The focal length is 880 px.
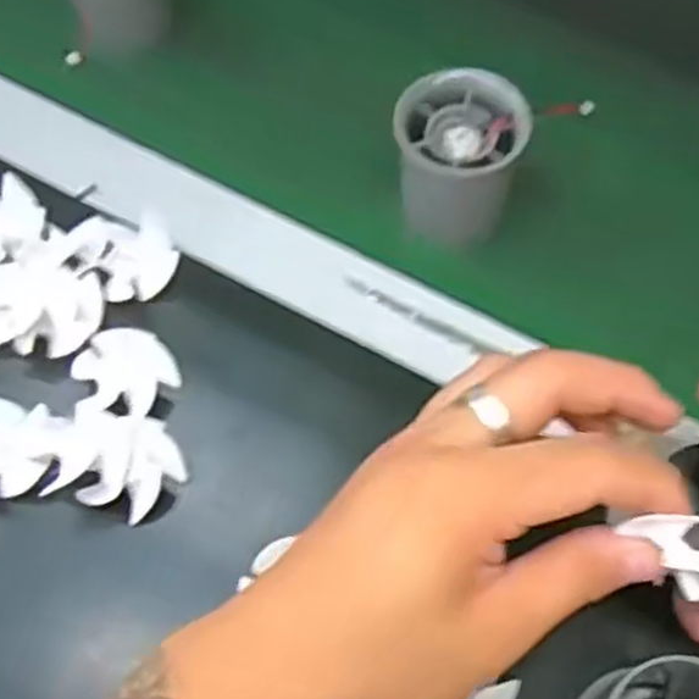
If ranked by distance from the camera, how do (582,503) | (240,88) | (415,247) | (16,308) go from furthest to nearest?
(240,88)
(415,247)
(16,308)
(582,503)

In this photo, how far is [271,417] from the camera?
0.38 meters

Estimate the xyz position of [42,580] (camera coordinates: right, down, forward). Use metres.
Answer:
(-0.139, 0.106, 0.400)

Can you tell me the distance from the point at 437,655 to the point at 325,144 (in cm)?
35.6

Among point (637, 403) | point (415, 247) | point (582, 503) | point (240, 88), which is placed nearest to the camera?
point (582, 503)

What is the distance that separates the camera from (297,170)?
0.52 metres

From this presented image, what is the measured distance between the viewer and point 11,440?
1.183 ft

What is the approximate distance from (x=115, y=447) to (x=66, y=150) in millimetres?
162

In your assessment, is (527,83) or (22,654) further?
(527,83)

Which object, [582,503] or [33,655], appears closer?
[582,503]

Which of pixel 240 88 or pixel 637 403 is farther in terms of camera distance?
pixel 240 88

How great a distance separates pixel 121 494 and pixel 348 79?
11.17 inches

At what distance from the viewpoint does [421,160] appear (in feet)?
1.26

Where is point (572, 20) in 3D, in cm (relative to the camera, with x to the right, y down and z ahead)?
(13.2, -19.0, 53.6)

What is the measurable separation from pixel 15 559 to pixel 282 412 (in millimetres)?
137

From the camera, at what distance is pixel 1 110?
0.45 metres

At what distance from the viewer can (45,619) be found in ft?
1.32

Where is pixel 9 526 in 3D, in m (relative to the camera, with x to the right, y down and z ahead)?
(-0.148, 0.078, 0.388)

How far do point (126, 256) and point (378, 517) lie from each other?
0.21m

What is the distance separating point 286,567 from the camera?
0.844 ft

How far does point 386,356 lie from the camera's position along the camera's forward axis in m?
0.38

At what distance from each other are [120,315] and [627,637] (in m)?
0.25

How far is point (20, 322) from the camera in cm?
38.5
